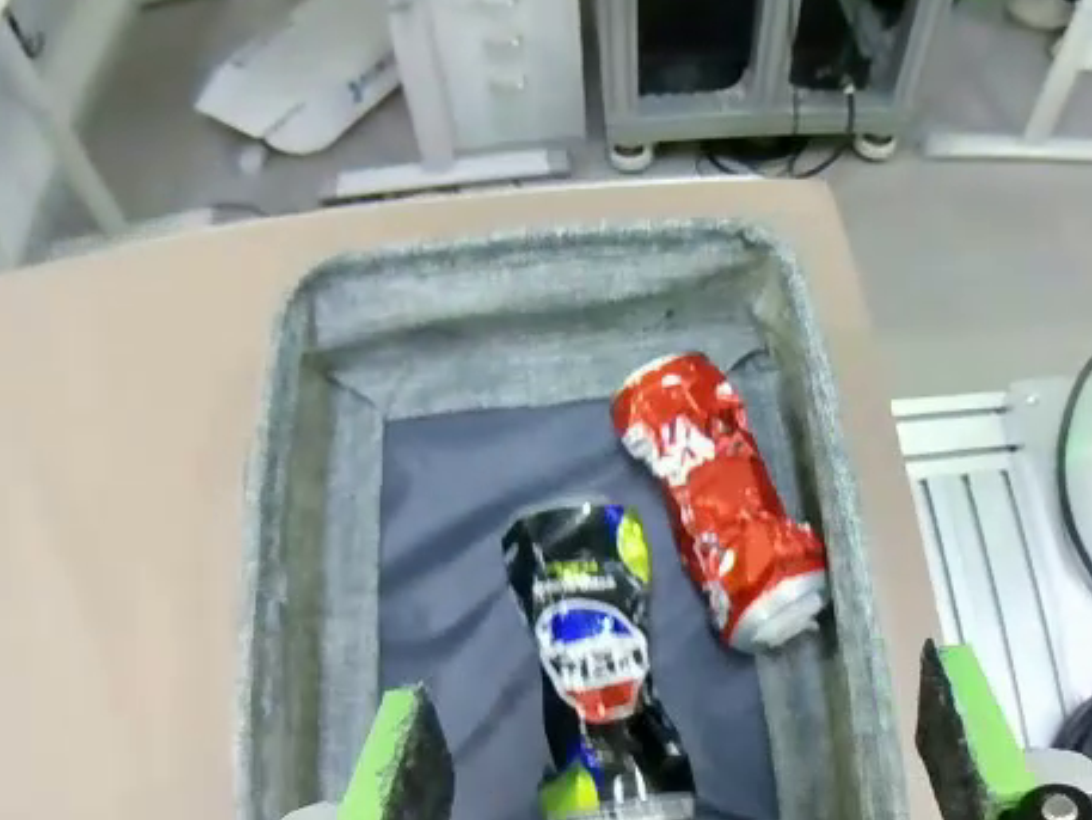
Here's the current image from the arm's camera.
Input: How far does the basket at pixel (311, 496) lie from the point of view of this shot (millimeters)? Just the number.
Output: 362
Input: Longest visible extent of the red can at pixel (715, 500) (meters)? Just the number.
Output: 0.129
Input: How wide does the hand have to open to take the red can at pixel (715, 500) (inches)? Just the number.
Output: 1.7
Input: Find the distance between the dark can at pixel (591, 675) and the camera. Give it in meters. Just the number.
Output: 0.304
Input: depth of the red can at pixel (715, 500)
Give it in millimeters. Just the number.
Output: 345
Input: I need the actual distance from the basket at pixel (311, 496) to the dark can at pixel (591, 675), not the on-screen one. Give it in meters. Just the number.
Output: 0.153
